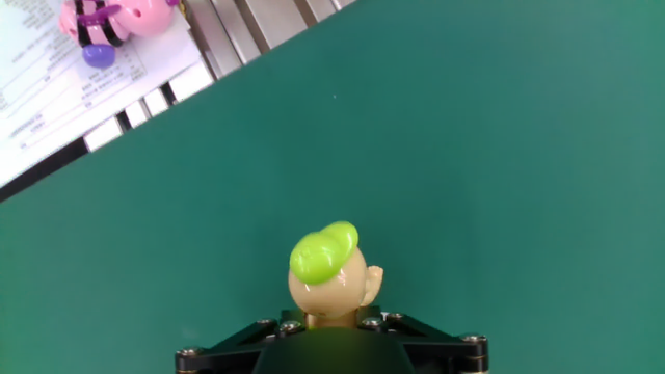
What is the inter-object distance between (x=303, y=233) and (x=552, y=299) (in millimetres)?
165

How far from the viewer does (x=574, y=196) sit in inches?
11.88

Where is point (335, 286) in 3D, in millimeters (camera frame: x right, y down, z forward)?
(-1, 36, 182)

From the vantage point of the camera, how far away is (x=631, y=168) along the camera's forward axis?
0.299 m

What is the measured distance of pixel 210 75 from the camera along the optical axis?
35.8 cm

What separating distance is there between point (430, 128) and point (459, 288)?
10.9 centimetres

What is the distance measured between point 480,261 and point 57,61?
0.356m

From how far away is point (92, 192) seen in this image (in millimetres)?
353

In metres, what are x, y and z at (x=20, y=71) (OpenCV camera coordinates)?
(-0.255, -0.099, 0.378)

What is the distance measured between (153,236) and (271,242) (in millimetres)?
89

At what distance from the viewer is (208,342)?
32.4 centimetres

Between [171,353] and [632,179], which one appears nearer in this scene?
[632,179]

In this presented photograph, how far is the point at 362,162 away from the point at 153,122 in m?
0.161

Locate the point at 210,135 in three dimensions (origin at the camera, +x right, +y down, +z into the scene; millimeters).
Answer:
(-93, -43, 346)

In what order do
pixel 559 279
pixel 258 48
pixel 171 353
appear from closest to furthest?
1. pixel 559 279
2. pixel 171 353
3. pixel 258 48

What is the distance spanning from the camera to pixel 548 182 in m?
0.305

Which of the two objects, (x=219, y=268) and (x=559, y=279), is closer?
(x=559, y=279)

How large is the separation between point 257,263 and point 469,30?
0.219 meters

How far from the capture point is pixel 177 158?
1.139ft

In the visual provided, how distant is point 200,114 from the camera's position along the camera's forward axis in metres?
0.349

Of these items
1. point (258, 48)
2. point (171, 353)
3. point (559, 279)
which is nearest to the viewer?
point (559, 279)

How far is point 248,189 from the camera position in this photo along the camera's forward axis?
33.6 cm

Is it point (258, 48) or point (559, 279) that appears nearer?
point (559, 279)
